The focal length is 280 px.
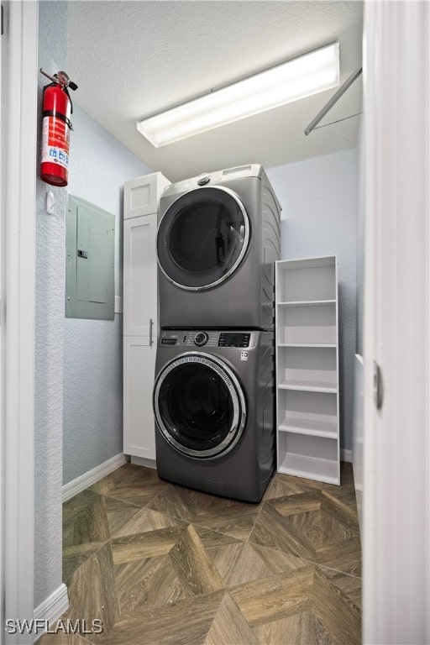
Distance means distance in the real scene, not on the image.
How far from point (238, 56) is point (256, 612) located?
2487 mm

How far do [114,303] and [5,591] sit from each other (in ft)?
5.18

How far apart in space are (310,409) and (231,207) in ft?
5.11

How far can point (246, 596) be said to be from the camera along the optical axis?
1.05 m

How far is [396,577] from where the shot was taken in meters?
0.38

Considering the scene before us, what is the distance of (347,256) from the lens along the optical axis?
2264 mm

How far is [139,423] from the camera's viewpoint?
204 cm

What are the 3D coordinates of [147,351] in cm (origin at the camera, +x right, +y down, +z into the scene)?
(-48, 21, 203)

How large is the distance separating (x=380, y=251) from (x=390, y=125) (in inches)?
6.7

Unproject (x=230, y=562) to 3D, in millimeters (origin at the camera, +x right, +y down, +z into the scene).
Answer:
(66, 1016, 1208)

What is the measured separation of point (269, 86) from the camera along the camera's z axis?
1.65 meters

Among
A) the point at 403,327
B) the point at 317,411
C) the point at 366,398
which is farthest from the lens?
the point at 317,411

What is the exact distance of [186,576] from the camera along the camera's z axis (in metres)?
1.14

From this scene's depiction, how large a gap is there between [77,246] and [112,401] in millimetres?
1103

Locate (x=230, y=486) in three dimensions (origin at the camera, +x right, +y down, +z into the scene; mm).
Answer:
(87, 918, 1593)

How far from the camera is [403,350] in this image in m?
0.38

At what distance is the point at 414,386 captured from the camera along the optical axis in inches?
14.6

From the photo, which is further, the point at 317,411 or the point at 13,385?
the point at 317,411

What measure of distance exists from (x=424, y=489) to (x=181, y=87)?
7.11 ft

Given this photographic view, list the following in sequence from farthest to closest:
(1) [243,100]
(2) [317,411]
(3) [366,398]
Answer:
(2) [317,411] → (1) [243,100] → (3) [366,398]

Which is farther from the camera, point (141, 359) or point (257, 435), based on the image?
point (141, 359)

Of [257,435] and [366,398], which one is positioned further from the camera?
[257,435]

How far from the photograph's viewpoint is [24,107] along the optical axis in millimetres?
859
